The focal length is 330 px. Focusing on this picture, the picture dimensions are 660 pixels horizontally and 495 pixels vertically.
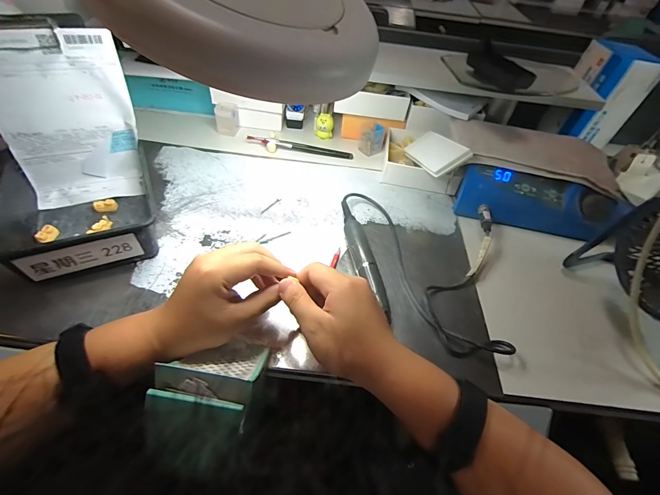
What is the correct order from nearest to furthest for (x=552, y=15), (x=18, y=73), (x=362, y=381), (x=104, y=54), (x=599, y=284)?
(x=362, y=381) < (x=18, y=73) < (x=104, y=54) < (x=599, y=284) < (x=552, y=15)

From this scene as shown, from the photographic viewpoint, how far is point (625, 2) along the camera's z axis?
1797mm

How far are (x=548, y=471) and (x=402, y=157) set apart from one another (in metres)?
0.48

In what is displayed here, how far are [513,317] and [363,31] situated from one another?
357 millimetres

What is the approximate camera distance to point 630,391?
1.174ft

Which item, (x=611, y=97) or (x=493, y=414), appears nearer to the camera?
(x=493, y=414)

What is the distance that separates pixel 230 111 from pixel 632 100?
2.332 feet

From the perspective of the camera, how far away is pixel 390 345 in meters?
0.28

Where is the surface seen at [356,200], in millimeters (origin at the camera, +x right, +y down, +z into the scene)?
(42, -74, 527)

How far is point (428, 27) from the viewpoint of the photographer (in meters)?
1.52

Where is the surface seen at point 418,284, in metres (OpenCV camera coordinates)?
(0.115, 0.048, 0.427)

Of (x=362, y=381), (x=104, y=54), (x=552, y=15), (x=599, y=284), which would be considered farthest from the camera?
(x=552, y=15)

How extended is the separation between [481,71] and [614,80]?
0.24 metres

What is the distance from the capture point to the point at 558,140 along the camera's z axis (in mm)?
558

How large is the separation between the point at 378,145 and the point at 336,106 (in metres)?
0.11

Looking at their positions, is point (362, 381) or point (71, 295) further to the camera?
point (71, 295)

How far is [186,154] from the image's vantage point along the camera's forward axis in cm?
56.6

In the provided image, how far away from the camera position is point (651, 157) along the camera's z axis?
2.018ft

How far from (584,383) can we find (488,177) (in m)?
0.29

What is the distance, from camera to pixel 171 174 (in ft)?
1.73

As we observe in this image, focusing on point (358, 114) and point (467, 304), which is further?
point (358, 114)

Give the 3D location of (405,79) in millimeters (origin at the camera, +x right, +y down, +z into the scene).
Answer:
(140, -312, 615)

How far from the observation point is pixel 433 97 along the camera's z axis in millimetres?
599
